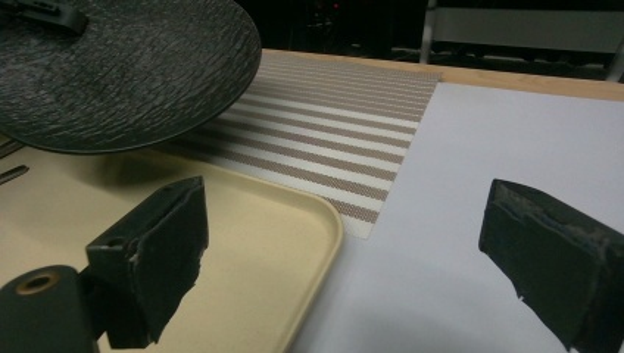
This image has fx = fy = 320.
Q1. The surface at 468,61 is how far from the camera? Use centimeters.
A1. 185.1 centimetres

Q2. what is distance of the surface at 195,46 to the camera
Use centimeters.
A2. 27.8 centimetres

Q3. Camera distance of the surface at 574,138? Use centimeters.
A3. 26.5 centimetres

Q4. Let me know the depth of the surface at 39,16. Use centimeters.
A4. 26.4 centimetres

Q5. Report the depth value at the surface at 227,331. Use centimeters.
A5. 16.4 centimetres

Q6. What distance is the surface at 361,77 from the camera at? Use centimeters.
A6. 39.6 centimetres

